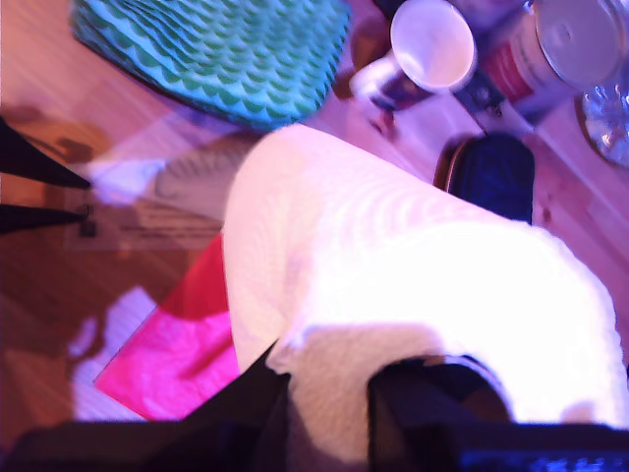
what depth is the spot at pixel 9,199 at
The depth is 13.7 inches.

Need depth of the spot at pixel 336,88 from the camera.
Its depth is about 17.5 inches.

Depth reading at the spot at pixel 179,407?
Approximately 14.8 inches.

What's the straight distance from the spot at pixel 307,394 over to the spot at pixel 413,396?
My estimate is 0.8 inches.

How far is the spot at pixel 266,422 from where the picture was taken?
The camera is 3.1 inches from the spot at pixel 266,422.

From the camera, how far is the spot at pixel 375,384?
Approximately 3.6 inches.

